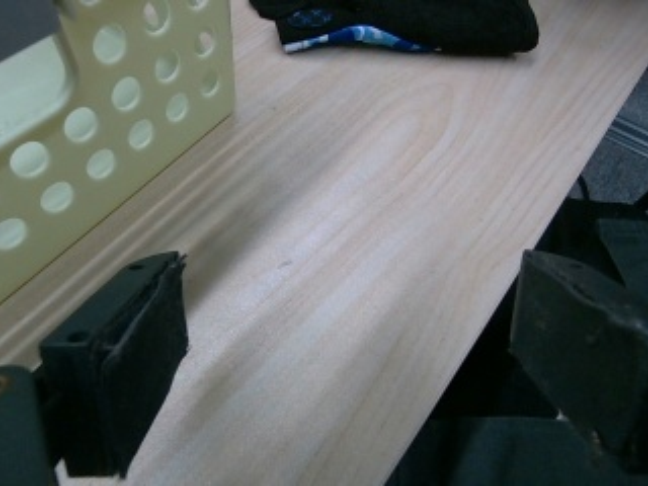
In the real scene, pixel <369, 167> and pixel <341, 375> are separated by 3 in, point to point.
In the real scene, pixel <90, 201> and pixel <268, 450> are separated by 3 in, point to point.
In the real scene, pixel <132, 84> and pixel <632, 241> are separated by 10 in, point to point.
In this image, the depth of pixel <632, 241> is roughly 9 in.
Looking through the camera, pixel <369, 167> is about 6 in away.
